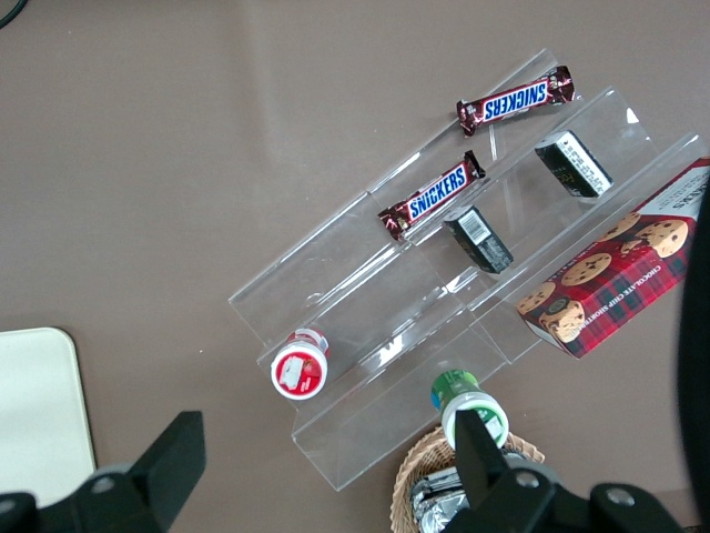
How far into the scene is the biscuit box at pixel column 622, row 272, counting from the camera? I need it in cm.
36.8 cm
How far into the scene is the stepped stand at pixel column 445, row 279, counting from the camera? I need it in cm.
59.8 cm
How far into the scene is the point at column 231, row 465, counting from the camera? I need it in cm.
61.4 cm
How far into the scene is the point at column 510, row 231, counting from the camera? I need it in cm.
58.8 cm
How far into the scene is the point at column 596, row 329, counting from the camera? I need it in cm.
36.2 cm
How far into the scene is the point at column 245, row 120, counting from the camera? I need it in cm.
57.2 cm
